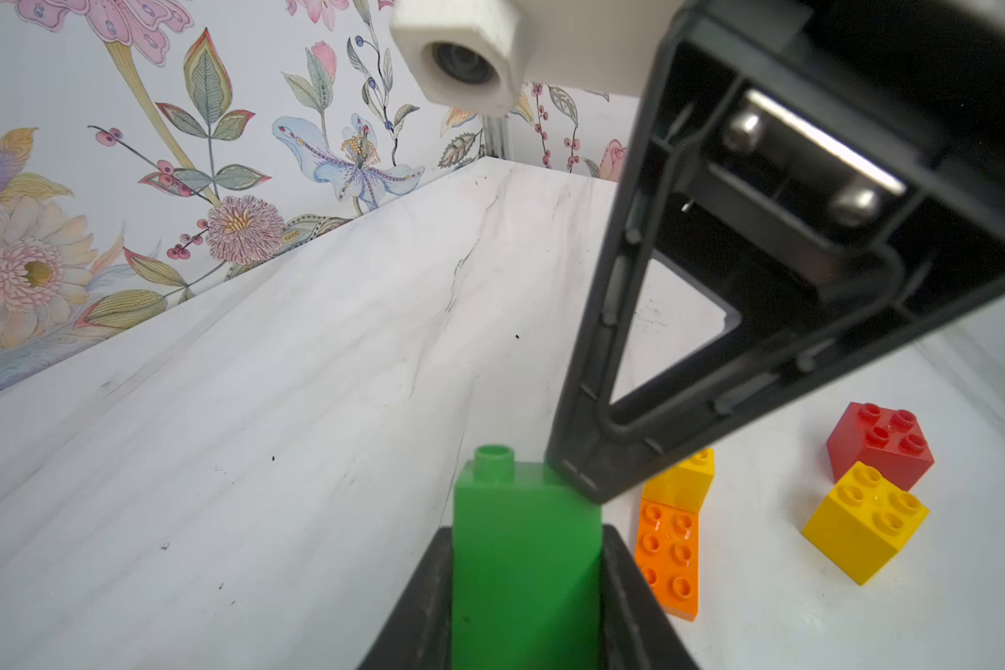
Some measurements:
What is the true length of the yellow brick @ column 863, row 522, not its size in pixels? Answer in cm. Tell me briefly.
I'd put the yellow brick @ column 863, row 522 at 4.8 cm.

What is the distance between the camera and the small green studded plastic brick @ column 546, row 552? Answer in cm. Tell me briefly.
The depth is 8.2 cm.

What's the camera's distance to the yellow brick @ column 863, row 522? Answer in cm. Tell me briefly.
About 19.0 cm.

